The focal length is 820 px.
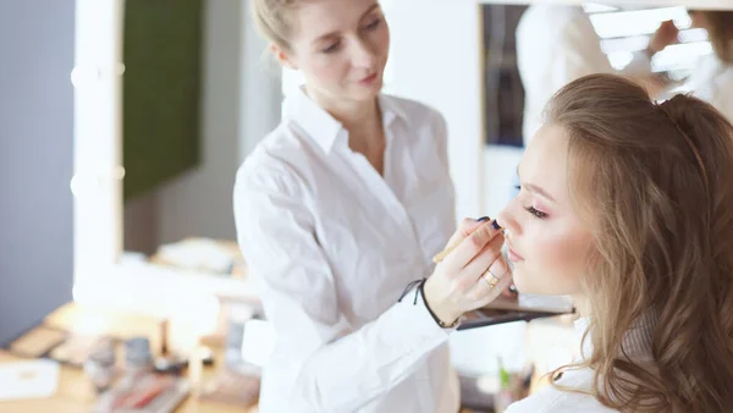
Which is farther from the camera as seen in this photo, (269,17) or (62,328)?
(62,328)

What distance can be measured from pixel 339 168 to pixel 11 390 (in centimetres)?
103

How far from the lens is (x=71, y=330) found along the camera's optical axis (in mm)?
2086

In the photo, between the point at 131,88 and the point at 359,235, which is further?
the point at 131,88

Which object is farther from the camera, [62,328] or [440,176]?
[62,328]

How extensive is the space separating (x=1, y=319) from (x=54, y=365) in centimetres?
44

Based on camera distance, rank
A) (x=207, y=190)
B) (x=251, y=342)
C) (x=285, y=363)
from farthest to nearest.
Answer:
(x=207, y=190) → (x=251, y=342) → (x=285, y=363)

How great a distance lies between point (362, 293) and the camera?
4.23 ft

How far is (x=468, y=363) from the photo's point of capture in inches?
76.9

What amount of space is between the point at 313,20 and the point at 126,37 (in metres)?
0.98

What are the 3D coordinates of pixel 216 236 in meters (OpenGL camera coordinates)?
(-0.37, -0.07, -2.03)

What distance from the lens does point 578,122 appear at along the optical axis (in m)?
0.95

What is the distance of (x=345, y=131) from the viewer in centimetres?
131

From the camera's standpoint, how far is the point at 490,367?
76.4 inches

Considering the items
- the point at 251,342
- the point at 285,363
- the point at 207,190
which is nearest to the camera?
the point at 285,363

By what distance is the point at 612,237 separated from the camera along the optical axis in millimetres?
926

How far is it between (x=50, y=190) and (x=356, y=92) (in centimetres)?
127

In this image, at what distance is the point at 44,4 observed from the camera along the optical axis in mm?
2100

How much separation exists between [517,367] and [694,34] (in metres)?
0.80

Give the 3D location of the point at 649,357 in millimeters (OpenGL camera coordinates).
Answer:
(329, -176, -957)

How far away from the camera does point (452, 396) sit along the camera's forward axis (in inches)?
57.1

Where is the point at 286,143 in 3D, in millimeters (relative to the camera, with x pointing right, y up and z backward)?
(-124, 98, -1278)

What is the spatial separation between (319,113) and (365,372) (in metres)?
0.41
